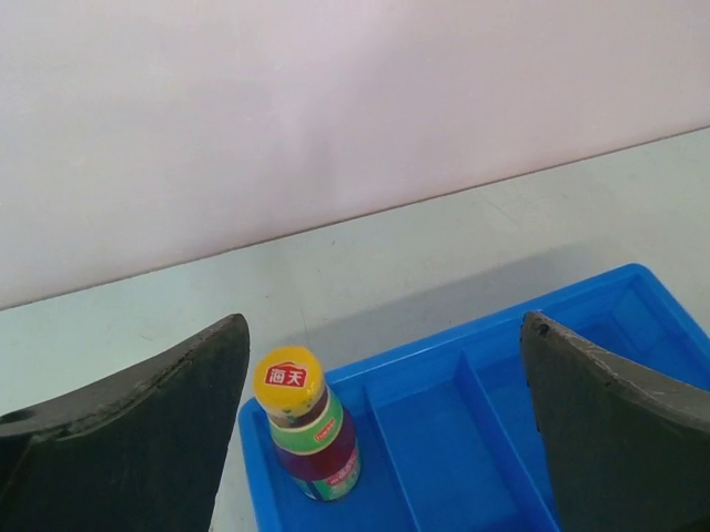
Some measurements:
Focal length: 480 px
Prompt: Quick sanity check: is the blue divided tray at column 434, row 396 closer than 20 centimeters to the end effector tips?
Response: No.

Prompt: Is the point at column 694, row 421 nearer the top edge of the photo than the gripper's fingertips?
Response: No.

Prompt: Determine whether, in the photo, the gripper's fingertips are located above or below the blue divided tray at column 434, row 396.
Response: Above.

